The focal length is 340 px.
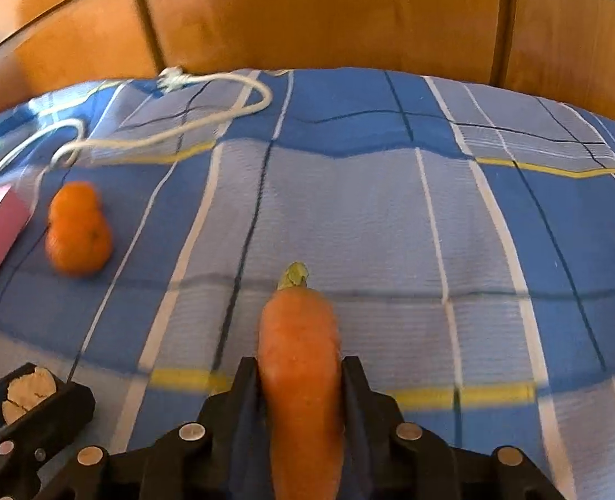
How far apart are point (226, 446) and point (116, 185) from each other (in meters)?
0.207

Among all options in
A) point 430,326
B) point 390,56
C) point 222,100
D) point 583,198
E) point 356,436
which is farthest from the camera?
point 390,56

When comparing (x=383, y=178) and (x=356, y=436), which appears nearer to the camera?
(x=356, y=436)

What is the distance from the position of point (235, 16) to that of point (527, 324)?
36.8 centimetres

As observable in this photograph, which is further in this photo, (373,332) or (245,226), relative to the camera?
(245,226)

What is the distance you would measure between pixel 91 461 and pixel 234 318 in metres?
0.091

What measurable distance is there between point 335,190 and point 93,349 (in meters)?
0.154

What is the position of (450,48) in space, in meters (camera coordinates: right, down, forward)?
(0.154, -0.220, 0.299)

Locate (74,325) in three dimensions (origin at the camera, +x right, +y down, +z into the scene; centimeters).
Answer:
(-12.2, 3.7, 14.5)

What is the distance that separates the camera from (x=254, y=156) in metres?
0.219

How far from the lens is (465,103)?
0.262 meters

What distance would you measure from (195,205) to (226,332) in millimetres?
89

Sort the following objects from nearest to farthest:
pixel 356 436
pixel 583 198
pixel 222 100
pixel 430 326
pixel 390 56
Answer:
pixel 356 436 < pixel 430 326 < pixel 583 198 < pixel 222 100 < pixel 390 56

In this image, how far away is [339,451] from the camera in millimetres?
96

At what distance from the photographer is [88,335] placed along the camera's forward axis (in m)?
0.141

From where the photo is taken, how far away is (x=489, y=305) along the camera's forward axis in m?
0.137

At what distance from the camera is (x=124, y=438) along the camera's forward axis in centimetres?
10.7

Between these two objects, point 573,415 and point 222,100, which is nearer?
point 573,415

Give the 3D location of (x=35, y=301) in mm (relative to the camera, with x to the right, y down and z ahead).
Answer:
(-164, 28, 156)

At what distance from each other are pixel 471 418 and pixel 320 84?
0.284 meters

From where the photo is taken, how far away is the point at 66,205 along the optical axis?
0.573ft

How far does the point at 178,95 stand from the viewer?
0.937 ft

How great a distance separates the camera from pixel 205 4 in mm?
283
